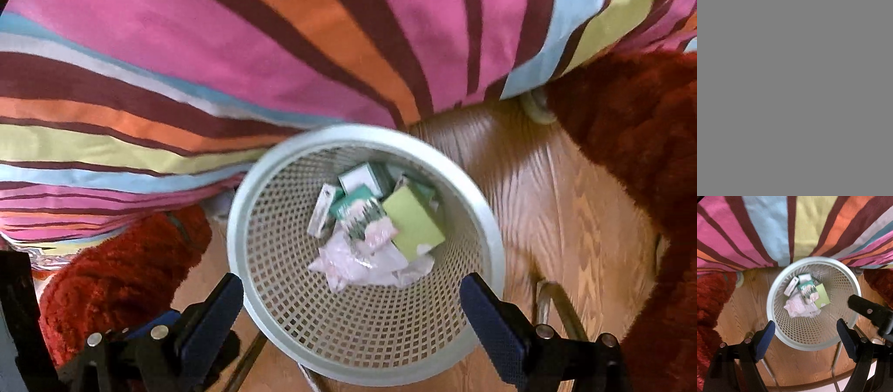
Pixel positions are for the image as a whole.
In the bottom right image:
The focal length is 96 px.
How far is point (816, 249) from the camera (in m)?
0.138
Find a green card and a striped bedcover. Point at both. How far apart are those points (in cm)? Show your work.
Green card: at (822, 295), depth: about 35.0 cm
Striped bedcover: at (805, 227), depth: about 7.7 cm
Gap in the image plane: about 8.8 cm
Depth gap = 35.0 - 7.7 = 27.3 cm
Distance = sqrt(gap in the image plane^2 + depth gap^2) = sqrt(8.8^2 + 27.3^2) = 28.7 cm
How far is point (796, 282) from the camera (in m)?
0.321
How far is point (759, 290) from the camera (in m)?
0.399
